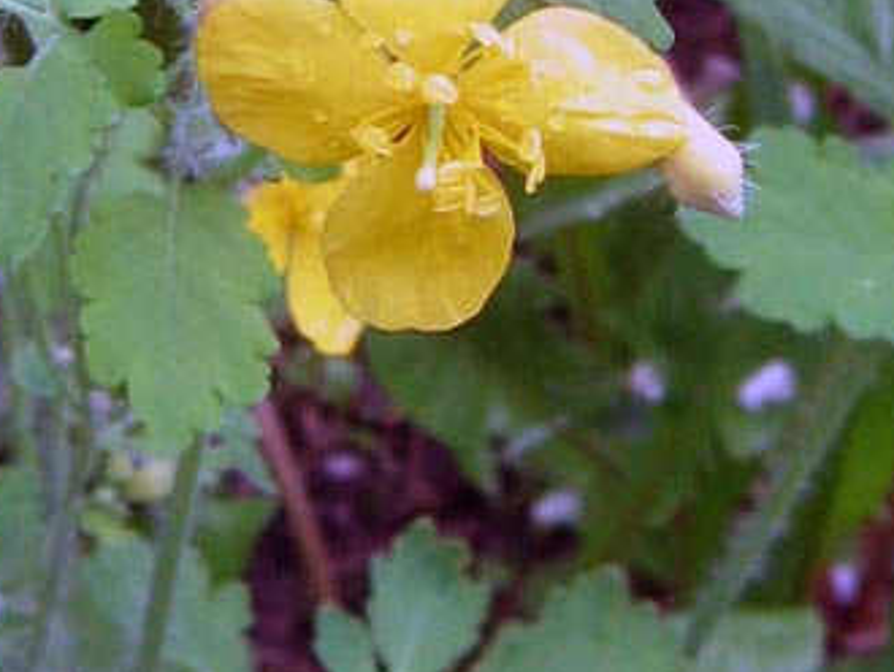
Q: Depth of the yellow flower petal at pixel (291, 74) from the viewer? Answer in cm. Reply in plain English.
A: Relative to the camera, the yellow flower petal at pixel (291, 74) sits at a depth of 17.4 cm.
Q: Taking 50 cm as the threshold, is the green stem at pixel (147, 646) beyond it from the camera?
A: No.
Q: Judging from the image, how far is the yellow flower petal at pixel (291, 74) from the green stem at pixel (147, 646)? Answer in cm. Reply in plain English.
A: A straight line from the yellow flower petal at pixel (291, 74) to the green stem at pixel (147, 646) would be 6.5 cm long.
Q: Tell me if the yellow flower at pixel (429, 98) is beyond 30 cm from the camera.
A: No.
